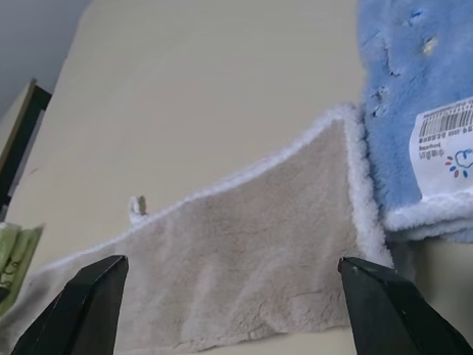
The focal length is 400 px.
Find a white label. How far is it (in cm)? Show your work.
Pixel: (451, 144)
Edges: (451, 104), (460, 193)
Size in the image = √((460 - 451)² + (193 - 104)²) = 89 px
Actual size ≈ 3.3 cm
Depth = focal length · actual size / size in the image = 400 · 3.3 / 89 = 14.8 cm
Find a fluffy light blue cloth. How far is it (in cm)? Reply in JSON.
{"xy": [436, 48], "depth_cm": 16.3}
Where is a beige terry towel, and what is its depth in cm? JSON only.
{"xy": [232, 265], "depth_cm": 25.2}
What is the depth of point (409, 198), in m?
0.154
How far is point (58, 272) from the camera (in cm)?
47.2
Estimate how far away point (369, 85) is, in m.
0.185
